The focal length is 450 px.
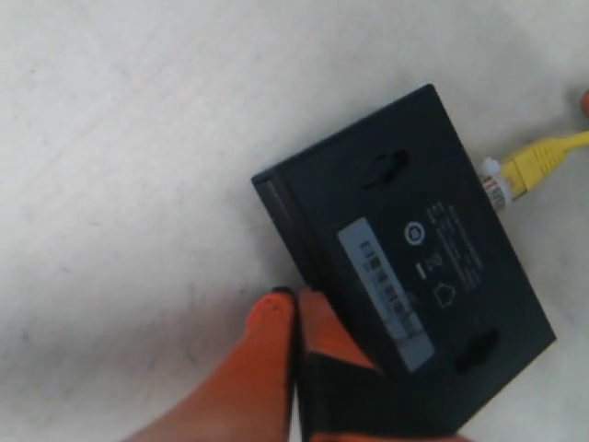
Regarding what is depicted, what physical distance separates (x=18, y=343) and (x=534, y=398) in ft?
0.51

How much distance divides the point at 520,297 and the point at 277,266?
0.07 meters

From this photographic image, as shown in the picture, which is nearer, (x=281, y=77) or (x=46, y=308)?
(x=46, y=308)

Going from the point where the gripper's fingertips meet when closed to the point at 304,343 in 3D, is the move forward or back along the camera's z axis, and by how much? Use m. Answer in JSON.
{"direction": "back", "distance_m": 0.025}

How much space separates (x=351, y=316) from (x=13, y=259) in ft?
0.26

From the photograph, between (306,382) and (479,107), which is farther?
(479,107)

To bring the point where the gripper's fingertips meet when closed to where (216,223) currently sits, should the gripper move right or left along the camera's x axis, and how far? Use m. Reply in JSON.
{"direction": "left", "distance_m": 0.022}

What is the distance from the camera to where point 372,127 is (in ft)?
0.36

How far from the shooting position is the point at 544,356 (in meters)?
0.16

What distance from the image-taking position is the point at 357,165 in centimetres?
10.8

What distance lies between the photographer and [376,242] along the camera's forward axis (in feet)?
0.35

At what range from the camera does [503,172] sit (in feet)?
0.47

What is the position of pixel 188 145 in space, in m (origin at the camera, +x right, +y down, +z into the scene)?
(-0.027, -0.014, 0.118)

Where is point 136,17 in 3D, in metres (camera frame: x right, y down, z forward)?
(-0.039, -0.046, 0.116)

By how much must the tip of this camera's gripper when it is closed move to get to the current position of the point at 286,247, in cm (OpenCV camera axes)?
(-0.3, -1.9, 0.3)

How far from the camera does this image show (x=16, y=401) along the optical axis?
101 mm

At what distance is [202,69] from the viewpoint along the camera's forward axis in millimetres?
120

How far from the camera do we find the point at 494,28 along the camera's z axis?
0.16 metres

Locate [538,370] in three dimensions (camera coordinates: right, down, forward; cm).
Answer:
(8.3, 5.7, 15.4)

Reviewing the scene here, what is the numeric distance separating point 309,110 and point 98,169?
5.9 centimetres

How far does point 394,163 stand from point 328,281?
33 millimetres

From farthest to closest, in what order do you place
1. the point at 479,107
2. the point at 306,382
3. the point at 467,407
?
1. the point at 479,107
2. the point at 467,407
3. the point at 306,382

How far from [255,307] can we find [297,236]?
0.02 metres

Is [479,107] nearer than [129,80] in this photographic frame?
No

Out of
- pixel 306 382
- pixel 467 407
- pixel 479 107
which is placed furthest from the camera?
pixel 479 107

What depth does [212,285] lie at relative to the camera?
117 millimetres

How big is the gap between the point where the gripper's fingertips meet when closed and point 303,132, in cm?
5.2
